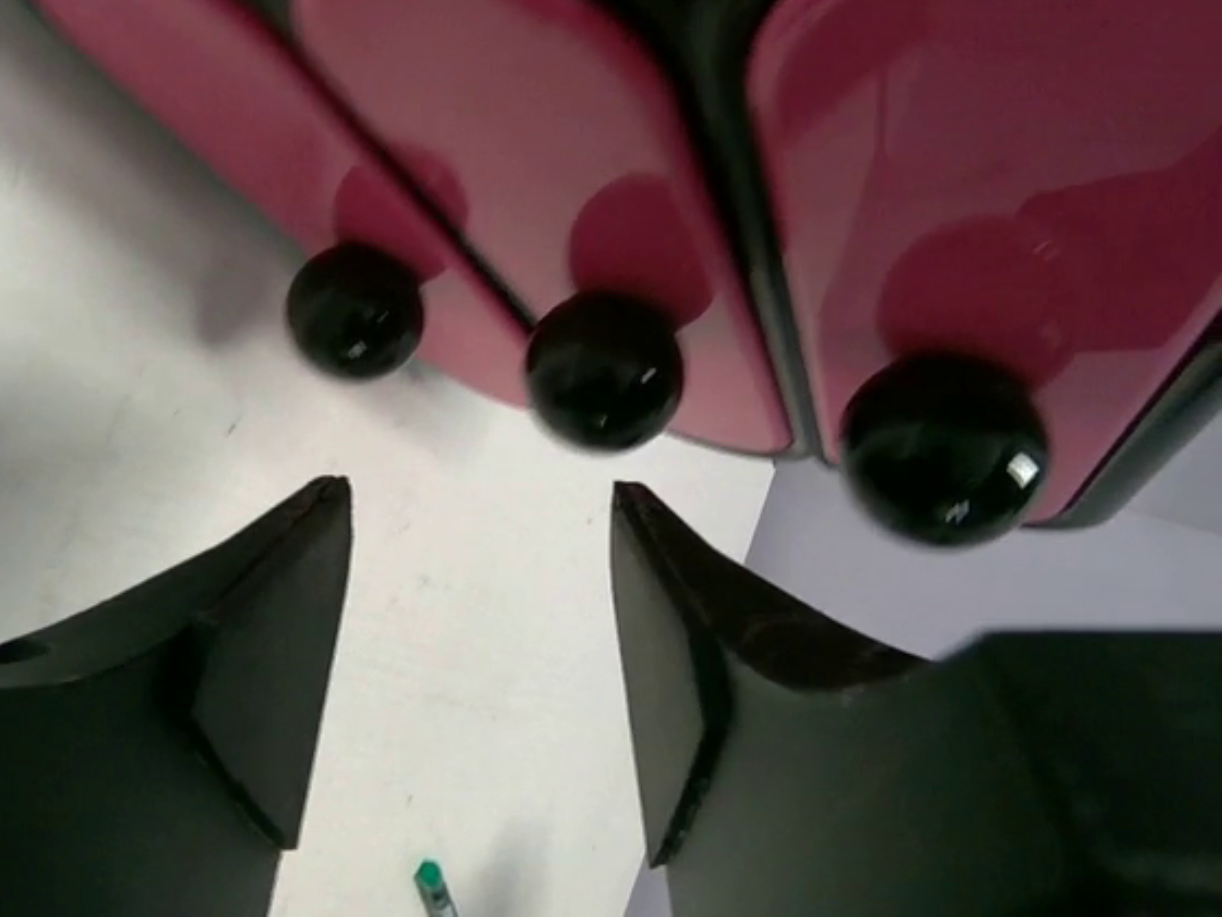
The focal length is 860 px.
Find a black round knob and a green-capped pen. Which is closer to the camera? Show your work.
Black round knob: pixel (944, 438), depth ≈ 12.6 cm
Green-capped pen: pixel (430, 883), depth ≈ 37.6 cm
Comparison: 12.6 < 37.6
Answer: black round knob
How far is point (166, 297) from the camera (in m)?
0.19
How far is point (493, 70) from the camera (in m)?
0.10
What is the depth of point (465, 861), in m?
0.41
